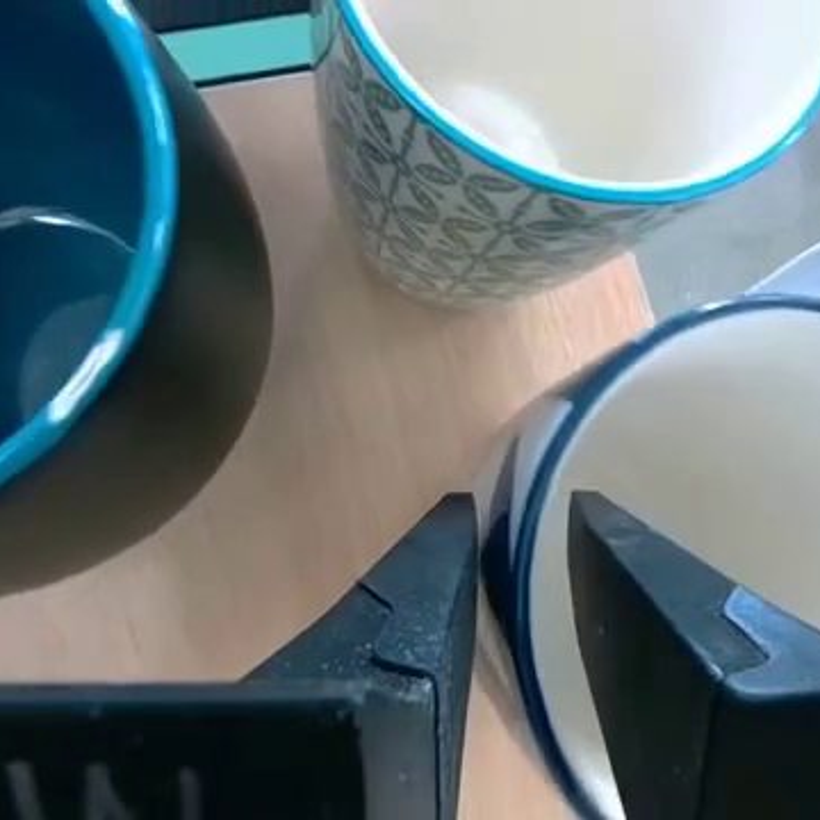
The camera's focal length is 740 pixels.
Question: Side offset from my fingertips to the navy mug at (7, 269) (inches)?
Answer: 4.5 in left.

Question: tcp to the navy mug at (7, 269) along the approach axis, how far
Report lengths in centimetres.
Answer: 6.9 cm.

